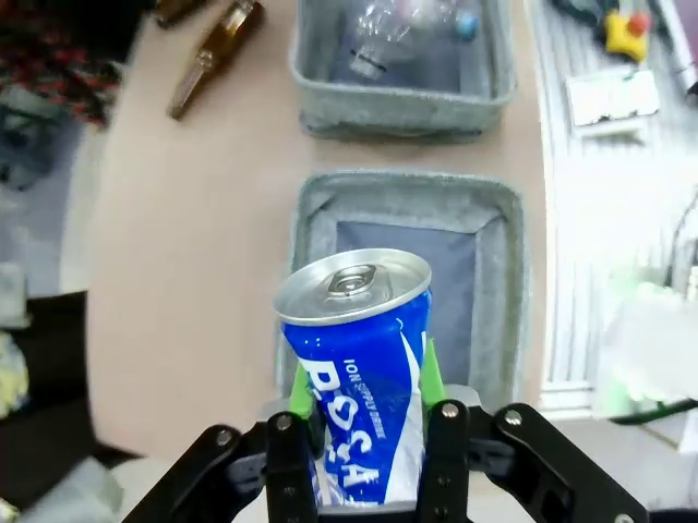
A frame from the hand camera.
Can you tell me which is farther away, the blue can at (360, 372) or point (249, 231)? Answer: point (249, 231)
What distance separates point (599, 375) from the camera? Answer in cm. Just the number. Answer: 51.3
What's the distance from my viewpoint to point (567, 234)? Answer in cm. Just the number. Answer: 54.2
